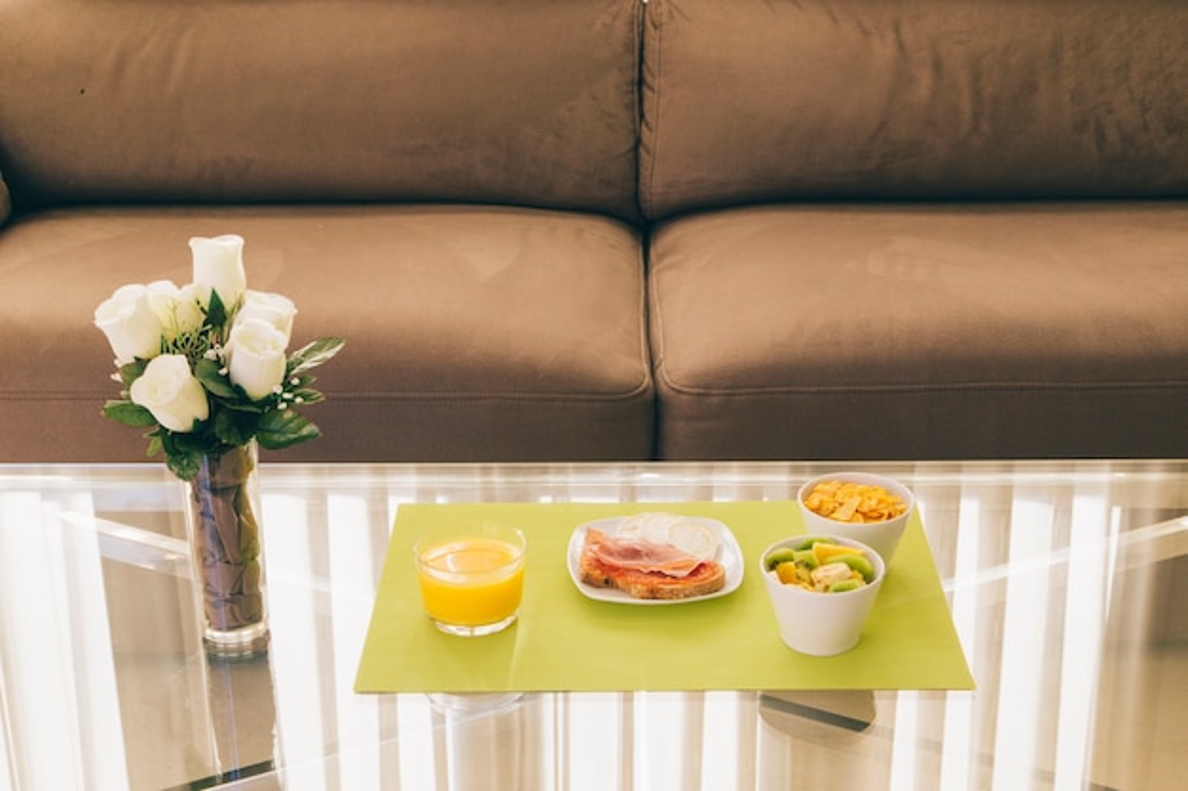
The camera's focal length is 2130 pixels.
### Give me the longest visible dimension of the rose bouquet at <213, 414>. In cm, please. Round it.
30 cm

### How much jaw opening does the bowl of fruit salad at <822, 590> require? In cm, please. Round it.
9 cm

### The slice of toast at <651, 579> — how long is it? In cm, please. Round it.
11 cm

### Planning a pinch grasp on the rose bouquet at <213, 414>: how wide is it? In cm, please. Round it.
15 cm

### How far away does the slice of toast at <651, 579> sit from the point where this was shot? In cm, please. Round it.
164 cm

